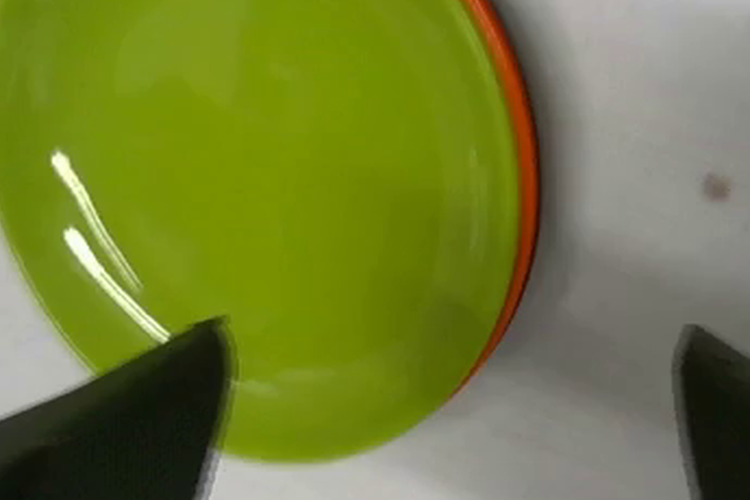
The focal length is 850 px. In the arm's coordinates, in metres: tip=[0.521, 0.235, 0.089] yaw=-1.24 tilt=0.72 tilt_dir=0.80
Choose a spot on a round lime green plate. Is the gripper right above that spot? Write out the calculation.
Round lime green plate: pixel (248, 122)
Where the gripper would land: (561, 252)
Error right in the picture ~ -0.079 m
Error up in the picture ~ 0.029 m
Picture right, in the arm's axes = (cos(yaw), sin(yaw)) = (cos(-1.24), sin(-1.24)) = (0.325, -0.946)
Picture up, in the arm's axes = (-sin(yaw), cos(yaw)) = (0.946, 0.325)
Move = error right * picture right + error up * picture up = -0.079 * (0.325, -0.946) + 0.029 * (0.946, 0.325) = (0.002, 0.084) m
Target = tip + move = (0.521, 0.235) + (0.002, 0.084) = (0.523, 0.319) m
Distance to move = sqrt(0.002**2 + 0.084**2) = 0.084 m
Lined up (within 0.02 m)? 0.084 >= 0.02, so no
